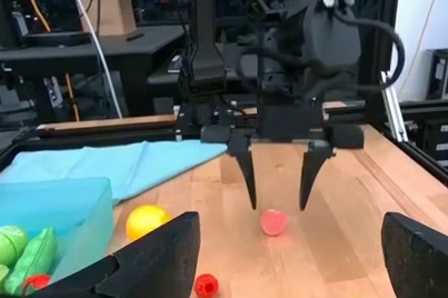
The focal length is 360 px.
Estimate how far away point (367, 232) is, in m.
0.44
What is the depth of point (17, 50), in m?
1.01
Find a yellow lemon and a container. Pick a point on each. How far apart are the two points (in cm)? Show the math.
Yellow lemon: pixel (149, 217), depth: about 40.8 cm
Container: pixel (65, 205), depth: about 45.0 cm
Difference across the image: about 12.0 cm
Depth difference = 45.0 - 40.8 = 4.2 cm
Straight-line distance = sqrt(difference across the image^2 + depth difference^2) = sqrt(12.0^2 + 4.2^2) = 12.7 cm
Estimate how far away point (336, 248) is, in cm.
41.7
